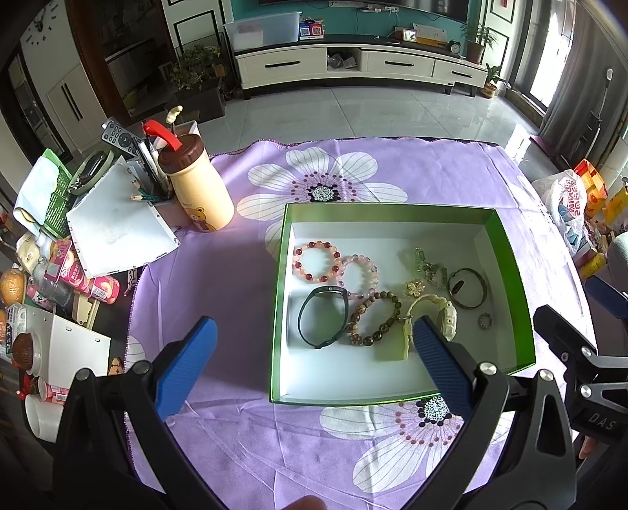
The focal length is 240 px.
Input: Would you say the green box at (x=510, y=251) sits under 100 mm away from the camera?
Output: No
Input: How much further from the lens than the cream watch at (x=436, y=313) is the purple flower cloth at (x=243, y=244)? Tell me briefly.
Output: Something like 68 mm.
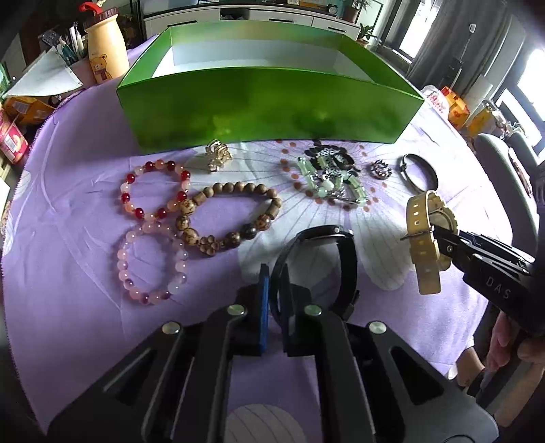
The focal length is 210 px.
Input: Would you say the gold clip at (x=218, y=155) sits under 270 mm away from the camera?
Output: Yes
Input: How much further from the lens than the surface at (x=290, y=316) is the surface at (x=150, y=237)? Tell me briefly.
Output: Something like 56 mm.
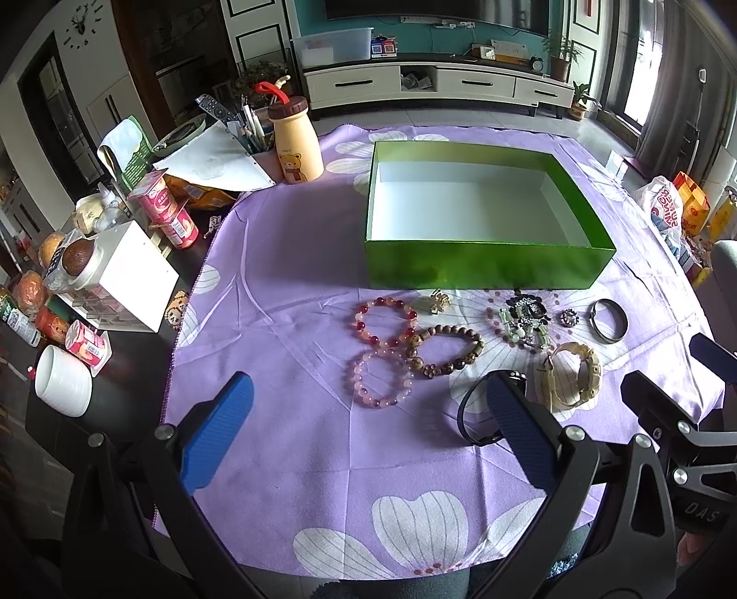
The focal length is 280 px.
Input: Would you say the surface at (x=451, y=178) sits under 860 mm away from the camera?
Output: Yes
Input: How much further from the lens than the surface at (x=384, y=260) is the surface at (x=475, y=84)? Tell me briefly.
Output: Something like 1181 mm.
